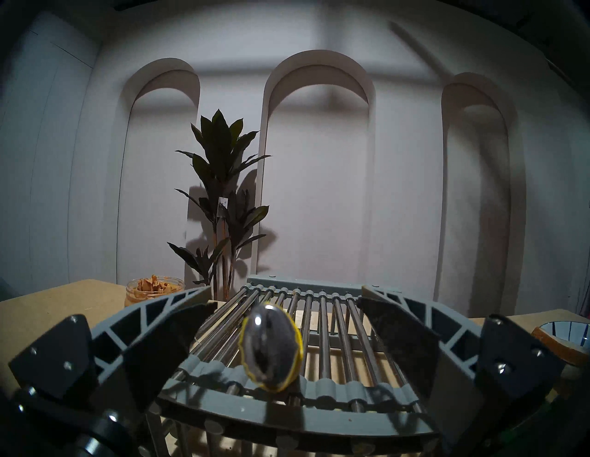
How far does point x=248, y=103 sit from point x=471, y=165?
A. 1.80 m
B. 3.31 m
A
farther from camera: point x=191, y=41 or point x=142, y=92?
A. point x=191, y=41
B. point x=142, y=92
B
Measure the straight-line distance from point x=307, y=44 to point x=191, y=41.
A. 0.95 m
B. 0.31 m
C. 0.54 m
A
